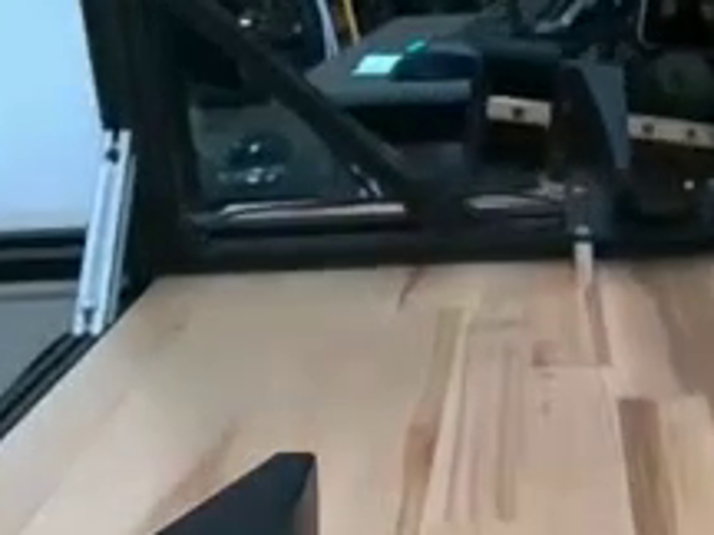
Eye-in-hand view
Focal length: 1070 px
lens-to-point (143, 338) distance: 67.6 centimetres
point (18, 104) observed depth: 276.7 centimetres
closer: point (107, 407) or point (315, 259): point (107, 407)
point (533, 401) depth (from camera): 54.2 centimetres
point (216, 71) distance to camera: 76.6 centimetres
